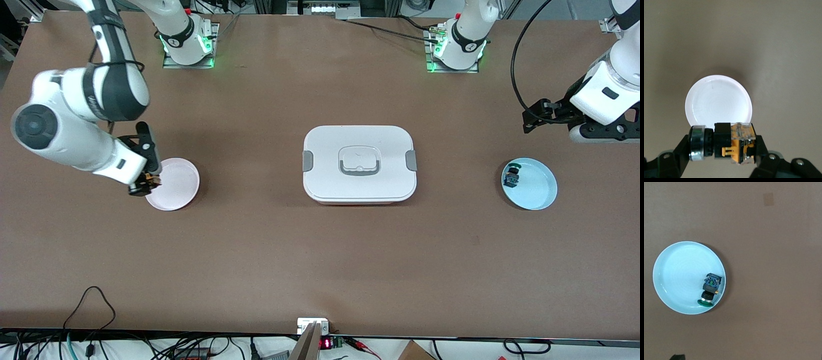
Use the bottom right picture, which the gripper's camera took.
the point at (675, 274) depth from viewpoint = 24 in.
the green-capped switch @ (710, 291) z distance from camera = 23 in.
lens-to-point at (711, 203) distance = 23 in.
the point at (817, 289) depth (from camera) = 22 in.
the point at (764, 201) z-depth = 22 in.
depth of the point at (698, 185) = 23 in.
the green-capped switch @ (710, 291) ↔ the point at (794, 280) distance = 8 in.
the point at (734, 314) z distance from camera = 24 in.
